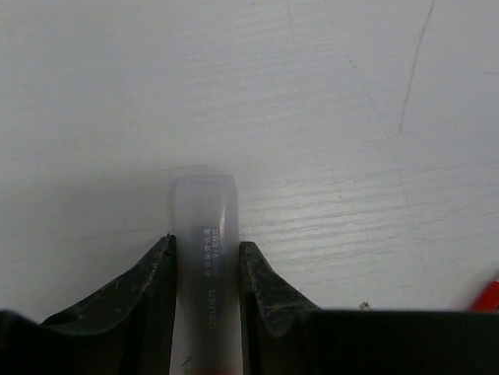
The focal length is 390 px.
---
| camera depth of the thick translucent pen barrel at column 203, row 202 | 14.0 cm |
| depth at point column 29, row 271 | 14.0 cm |
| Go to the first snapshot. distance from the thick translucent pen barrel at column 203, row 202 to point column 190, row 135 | 3.0 cm |
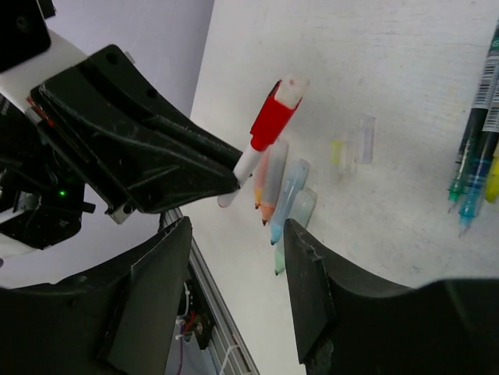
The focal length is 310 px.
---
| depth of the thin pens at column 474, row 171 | 18.0 cm |
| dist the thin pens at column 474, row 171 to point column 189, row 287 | 50.9 cm |
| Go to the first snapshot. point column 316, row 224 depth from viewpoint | 15.5 cm |
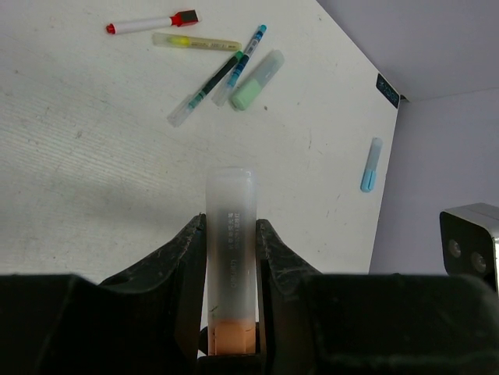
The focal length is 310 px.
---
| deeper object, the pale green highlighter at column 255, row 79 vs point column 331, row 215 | point column 331, row 215 |
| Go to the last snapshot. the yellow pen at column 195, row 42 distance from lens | 35.8 cm |
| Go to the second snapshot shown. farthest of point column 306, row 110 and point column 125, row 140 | point column 306, row 110 |
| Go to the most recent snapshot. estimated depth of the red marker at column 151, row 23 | 32.7 cm |
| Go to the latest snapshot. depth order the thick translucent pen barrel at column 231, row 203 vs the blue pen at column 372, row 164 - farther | the blue pen |
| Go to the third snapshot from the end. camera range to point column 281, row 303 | 8.5 cm |
